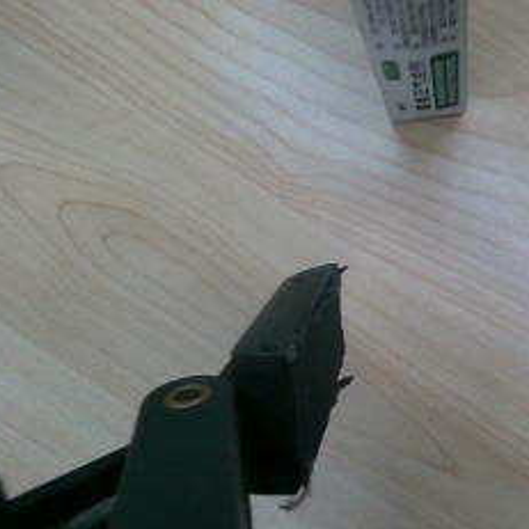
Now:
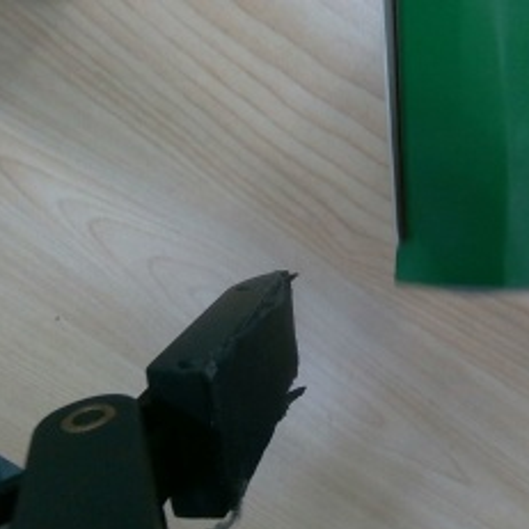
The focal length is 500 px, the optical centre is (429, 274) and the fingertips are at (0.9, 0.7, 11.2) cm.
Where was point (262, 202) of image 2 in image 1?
[195, 130]
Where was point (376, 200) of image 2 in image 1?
[322, 118]
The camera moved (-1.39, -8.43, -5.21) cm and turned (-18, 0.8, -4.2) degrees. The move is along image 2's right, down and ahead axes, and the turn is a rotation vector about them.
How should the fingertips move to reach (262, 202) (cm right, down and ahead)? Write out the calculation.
Same point in image 1: (195, 130)
Lens distortion: small
With the camera's turn undone = (195, 130) rotated by (18, -0.8, 4.2) degrees = (166, -88)
Shift in y = -88 - 202 = -290 px
Pixels from centre = -88 - 274 = -362 px
Depth = (focal length × move down - pixels from centre × move ahead) / shift = (500 × (-8.43) - (-362) × (-5.21)) / (-290) = (-4215 - 1886.02) / (-290) = -6101.02 / (-290) = 21.0 cm
Right of the camera = (x - centre x) × depth / focal length = (262 - 429) × 21.0 / 500 = -7.0 cm
Down from the camera = (y - centre y) × depth / focal length = (202 - 274) × 21.0 / 500 = -3.0 cm
From the fingertips = (right, down, depth) - fingertips = (-7.0, -3.0, 21.0) - (0.9, 0.7, 11.2) = (-7.9, -3.7, 9.8) cm
Would closing now pinch that exact spot? no
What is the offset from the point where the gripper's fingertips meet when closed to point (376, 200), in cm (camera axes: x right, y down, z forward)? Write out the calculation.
Same point in image 1: (322, 118)
Lens distortion: small
With the camera's turn undone = (322, 118) rotated by (18, -0.8, 4.2) degrees = (316, -91)
Shift in y = -91 - 200 = -291 px
Pixels from centre = -91 - 274 = -365 px
Depth = (focal length × move down - pixels from centre × move ahead) / shift = (500 × (-8.43) - (-365) × (-5.21)) / (-291) = (-4215 - 1901.65) / (-291) = -6116.65 / (-291) = 21.0 cm
Right of the camera = (x - centre x) × depth / focal length = (376 - 429) × 21.0 / 500 = -2.2 cm
Down from the camera = (y - centre y) × depth / focal length = (200 - 274) × 21.0 / 500 = -3.1 cm
From the fingertips = (right, down, depth) - fingertips = (-2.2, -3.1, 21.0) - (0.9, 0.7, 11.2) = (-3.1, -3.8, 9.8) cm
Would closing now pinch that exact spot? no
